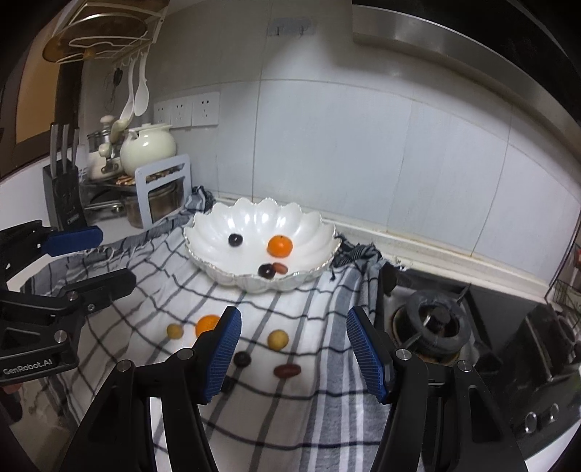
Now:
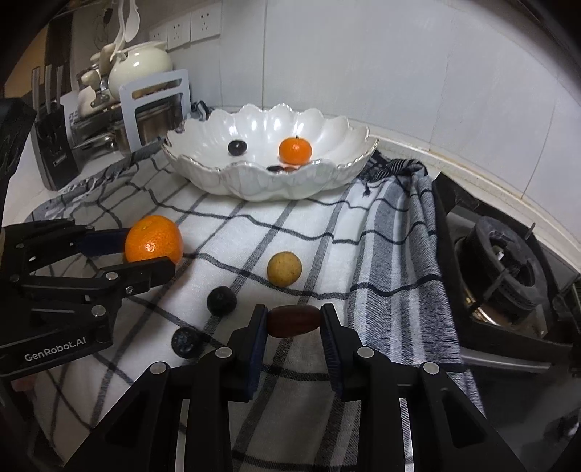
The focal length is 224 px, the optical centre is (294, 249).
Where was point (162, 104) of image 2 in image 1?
[168, 185]
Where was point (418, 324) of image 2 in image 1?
[358, 368]
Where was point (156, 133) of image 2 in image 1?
[162, 211]
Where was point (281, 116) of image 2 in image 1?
[268, 210]
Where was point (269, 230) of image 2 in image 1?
[265, 312]
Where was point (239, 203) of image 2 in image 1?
[242, 292]
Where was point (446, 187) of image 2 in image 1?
[390, 273]
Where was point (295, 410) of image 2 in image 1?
[290, 416]
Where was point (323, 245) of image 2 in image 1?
[301, 323]
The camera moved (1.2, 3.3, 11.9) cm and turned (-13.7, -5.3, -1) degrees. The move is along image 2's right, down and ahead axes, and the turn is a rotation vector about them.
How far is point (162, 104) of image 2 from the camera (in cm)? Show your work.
Match in image 1: (168, 185)
Lens distortion: too large to triangulate
Depth by eye ≈ 34.3 cm
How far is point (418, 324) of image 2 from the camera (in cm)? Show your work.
Match in image 1: (358, 368)
Lens distortion: too large to triangulate
Depth by eye ≈ 12.5 cm
